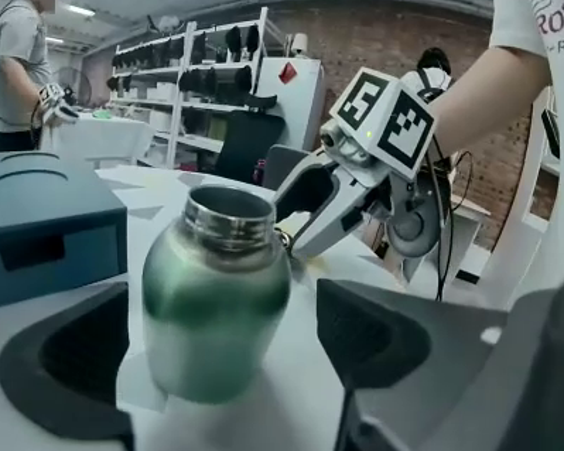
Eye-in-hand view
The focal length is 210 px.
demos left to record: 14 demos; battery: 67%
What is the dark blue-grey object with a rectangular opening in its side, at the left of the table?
It looks like a plastic box or case.
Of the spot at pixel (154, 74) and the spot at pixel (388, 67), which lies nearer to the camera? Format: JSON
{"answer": "spot at pixel (388, 67)"}
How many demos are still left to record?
There are 14 demos left to record.
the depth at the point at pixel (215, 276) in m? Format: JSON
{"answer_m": 0.08}
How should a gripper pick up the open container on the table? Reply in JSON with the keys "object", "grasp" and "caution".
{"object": "green bottle", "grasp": "close the jaws evenly around the sides of the body", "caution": "keep it upright because the top is open"}
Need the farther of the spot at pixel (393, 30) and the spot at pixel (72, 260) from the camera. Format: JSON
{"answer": "spot at pixel (393, 30)"}
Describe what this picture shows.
A wide-angle view over a white table shows a green metallic bottle between two dark gripper jaws, with a person working a marker-covered hand-held gripper beside it and shelves in the background.
